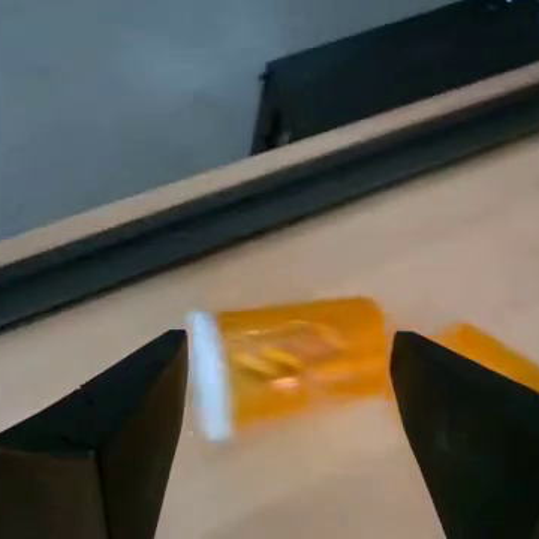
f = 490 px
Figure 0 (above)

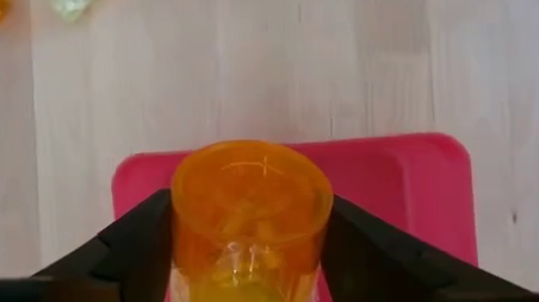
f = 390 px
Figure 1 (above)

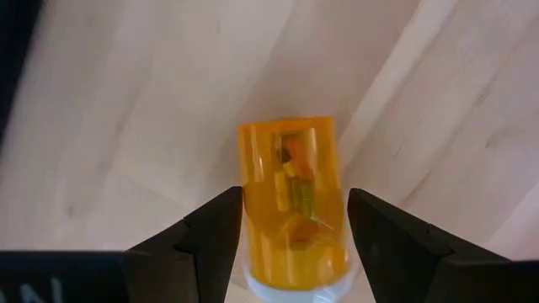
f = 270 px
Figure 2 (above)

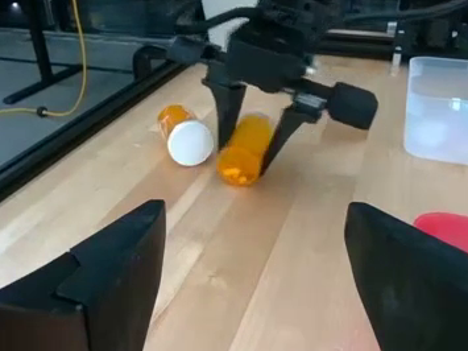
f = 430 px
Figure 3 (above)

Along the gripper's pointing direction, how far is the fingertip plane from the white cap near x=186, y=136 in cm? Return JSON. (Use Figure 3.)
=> {"estimate_cm": 28.8}
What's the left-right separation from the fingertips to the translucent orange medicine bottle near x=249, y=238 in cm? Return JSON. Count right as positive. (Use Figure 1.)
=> {"right_cm": -0.2}
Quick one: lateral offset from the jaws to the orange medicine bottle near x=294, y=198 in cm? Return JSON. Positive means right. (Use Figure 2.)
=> {"right_cm": -0.2}
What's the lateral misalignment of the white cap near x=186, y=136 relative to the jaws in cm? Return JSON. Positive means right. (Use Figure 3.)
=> {"right_cm": -4.3}
